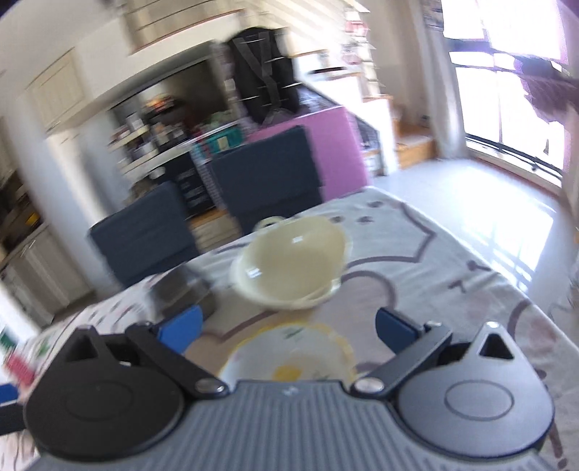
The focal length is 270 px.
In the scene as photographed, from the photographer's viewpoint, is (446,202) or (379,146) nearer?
(446,202)

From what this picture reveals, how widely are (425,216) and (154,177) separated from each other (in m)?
1.965

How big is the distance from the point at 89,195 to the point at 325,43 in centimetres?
229.0

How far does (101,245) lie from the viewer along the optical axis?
0.806 metres

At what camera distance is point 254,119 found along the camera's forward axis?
5.611 ft

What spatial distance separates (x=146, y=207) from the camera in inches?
32.33

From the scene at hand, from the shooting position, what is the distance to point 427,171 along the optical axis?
2109 millimetres

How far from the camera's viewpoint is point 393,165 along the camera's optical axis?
2.224 metres

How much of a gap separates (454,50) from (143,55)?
2594mm

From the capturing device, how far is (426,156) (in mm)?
2259

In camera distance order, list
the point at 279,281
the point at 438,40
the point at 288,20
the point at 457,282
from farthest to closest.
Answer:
the point at 438,40 > the point at 288,20 > the point at 279,281 > the point at 457,282

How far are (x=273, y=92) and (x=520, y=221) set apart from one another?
6.131 ft

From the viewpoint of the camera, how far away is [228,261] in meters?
0.508

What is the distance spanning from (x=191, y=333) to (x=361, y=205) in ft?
1.528

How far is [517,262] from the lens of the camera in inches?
41.44

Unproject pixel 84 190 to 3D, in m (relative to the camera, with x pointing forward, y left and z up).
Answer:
(1.778, 1.759, 0.485)

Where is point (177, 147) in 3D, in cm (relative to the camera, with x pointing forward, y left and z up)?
(174.8, 81.1, 71.9)

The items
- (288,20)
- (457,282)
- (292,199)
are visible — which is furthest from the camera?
(288,20)

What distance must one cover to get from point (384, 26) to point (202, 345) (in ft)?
10.016

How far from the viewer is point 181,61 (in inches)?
63.36

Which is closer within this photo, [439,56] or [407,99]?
[439,56]

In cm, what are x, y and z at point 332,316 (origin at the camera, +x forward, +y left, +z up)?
(33.6, -5.5, -9.0)

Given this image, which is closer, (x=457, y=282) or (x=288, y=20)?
(x=457, y=282)
